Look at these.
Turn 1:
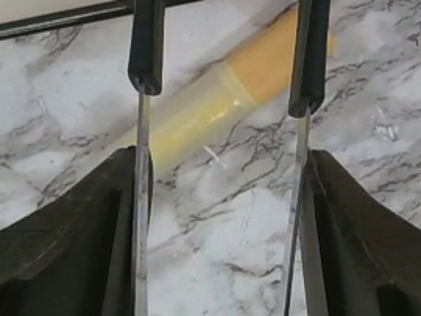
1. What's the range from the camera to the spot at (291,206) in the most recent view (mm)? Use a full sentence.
The picture puts the spot at (291,206) in the most recent view at a depth of 274 mm.
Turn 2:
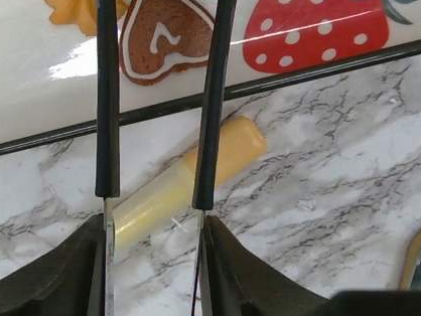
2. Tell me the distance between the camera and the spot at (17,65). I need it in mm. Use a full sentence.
The camera sees the spot at (17,65) at a depth of 192 mm.
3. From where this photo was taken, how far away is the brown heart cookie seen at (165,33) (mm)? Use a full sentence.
In camera coordinates, the brown heart cookie seen at (165,33) has a depth of 186 mm.
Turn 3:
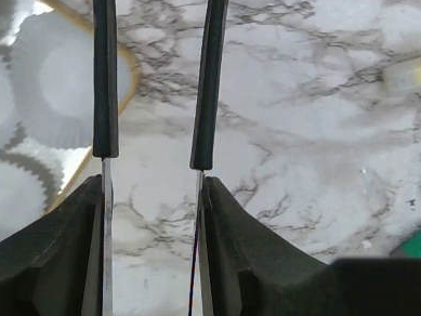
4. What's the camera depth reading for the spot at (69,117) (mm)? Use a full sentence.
The spot at (69,117) appears at a camera distance of 287 mm.
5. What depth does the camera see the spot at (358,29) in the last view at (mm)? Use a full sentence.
The distance between the lens and the spot at (358,29) in the last view is 302 mm.
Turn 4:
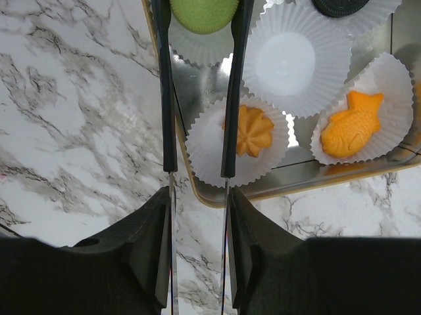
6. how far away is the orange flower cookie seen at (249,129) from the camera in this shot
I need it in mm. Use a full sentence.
Looking through the camera, the orange flower cookie seen at (249,129) is about 210 mm away.
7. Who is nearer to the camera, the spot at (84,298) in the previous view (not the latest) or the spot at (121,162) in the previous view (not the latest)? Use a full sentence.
Looking at the spot at (84,298) in the previous view (not the latest) and the spot at (121,162) in the previous view (not the latest), what sits nearer the lens is the spot at (84,298) in the previous view (not the latest).
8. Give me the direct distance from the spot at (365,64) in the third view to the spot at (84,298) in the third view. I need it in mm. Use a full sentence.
The spot at (365,64) in the third view and the spot at (84,298) in the third view are 270 mm apart.
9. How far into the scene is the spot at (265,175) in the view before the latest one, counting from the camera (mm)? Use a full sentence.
The range from the camera to the spot at (265,175) in the view before the latest one is 323 mm.
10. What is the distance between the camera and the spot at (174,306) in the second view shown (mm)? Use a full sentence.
The camera is separated from the spot at (174,306) in the second view shown by 247 mm.
